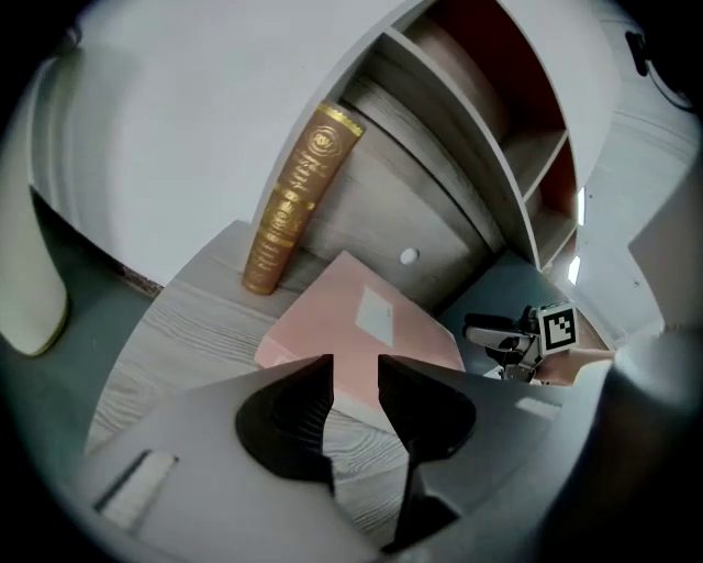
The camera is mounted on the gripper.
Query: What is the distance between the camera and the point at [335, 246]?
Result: 35.9 centimetres
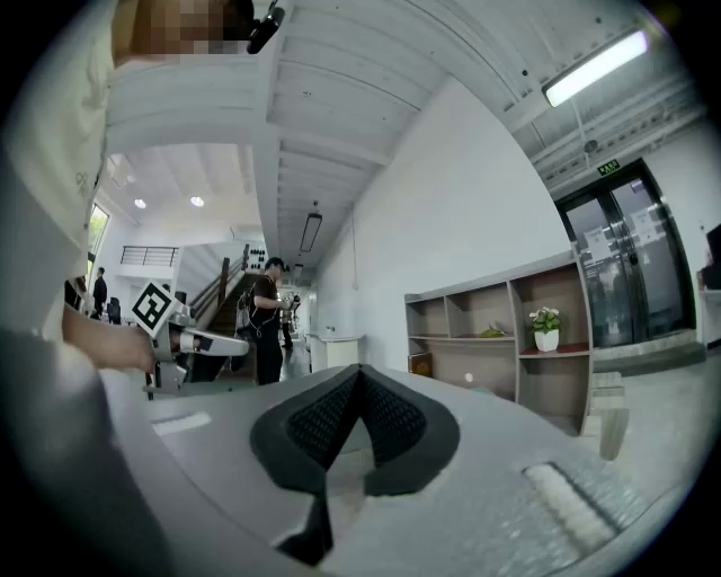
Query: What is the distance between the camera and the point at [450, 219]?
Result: 90.2 centimetres
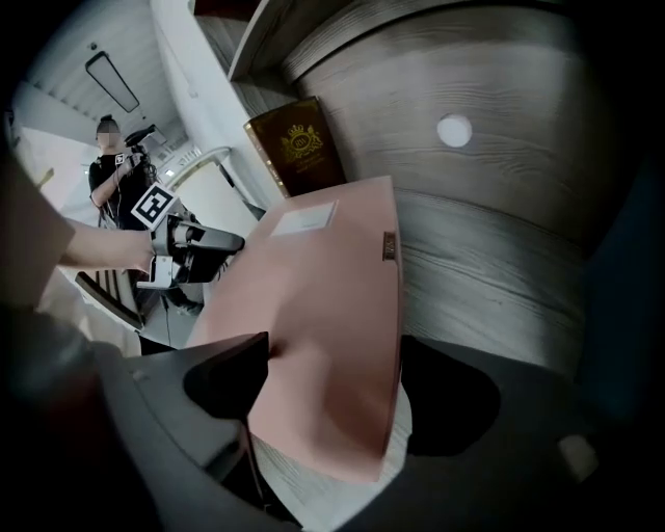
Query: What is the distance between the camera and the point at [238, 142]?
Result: 73.9 centimetres
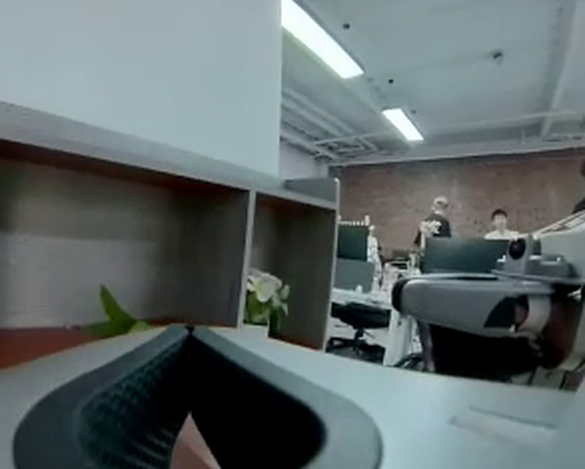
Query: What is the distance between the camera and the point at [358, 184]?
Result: 547.8 centimetres
